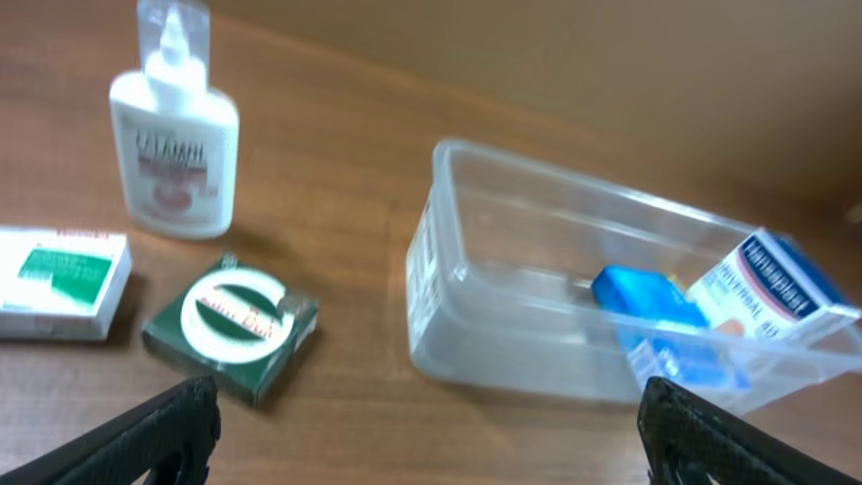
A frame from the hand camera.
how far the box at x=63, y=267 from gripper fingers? 21.6 centimeters
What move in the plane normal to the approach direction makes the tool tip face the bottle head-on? left: 13.1 centimeters and up: 3.1 centimeters
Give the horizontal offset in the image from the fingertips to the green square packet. left: 10.3 centimeters
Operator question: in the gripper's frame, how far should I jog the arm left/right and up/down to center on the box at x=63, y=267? left: 18.0 centimeters and down: 3.2 centimeters
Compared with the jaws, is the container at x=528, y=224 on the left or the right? right
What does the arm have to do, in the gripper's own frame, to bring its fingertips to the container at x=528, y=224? right: 7.7 centimeters, down: 6.7 centimeters and forward: 24.8 centimeters
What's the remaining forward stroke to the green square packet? 11.0 centimeters
